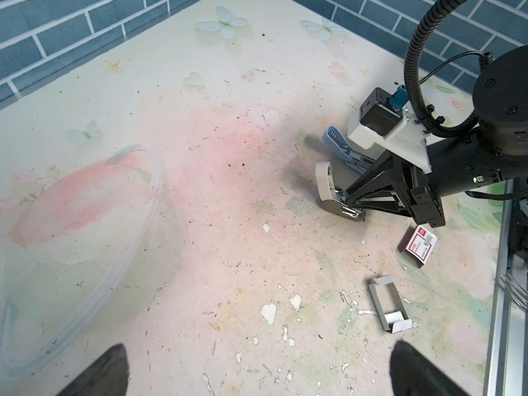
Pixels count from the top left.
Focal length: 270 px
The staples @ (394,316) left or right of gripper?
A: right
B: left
A: right
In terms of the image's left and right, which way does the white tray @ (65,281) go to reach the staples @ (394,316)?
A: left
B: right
B: right
